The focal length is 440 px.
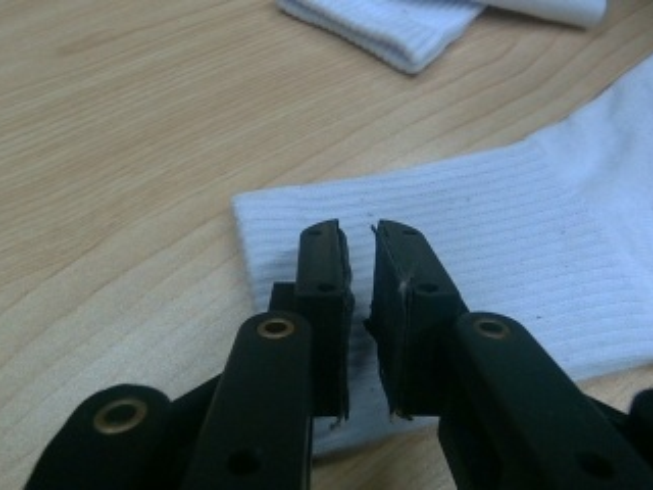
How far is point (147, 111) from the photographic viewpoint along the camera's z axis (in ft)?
0.518

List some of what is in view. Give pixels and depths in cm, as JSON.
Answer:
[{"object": "flat white ribbed sock", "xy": [539, 254], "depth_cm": 12.9}, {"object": "folded white ribbed sock", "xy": [415, 27], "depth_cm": 16.5}]

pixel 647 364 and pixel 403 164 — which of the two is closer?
pixel 647 364

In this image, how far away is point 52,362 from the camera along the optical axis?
117mm

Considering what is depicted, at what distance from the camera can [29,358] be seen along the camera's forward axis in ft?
0.386

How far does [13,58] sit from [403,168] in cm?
16.0

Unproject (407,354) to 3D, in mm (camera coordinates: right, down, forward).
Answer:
(14, 19, 78)

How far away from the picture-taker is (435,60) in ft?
0.549

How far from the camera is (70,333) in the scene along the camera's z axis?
12.0 centimetres

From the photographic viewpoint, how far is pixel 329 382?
0.078 metres

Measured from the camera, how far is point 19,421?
110 mm

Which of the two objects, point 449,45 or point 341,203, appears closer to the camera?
point 341,203

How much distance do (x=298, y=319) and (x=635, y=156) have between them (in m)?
0.133

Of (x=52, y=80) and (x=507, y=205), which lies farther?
(x=52, y=80)

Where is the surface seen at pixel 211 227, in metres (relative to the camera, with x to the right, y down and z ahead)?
(-0.035, -0.005, 0.135)

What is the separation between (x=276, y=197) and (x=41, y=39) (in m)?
0.129

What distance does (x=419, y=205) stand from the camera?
13.6cm

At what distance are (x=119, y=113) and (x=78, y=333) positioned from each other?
0.268ft
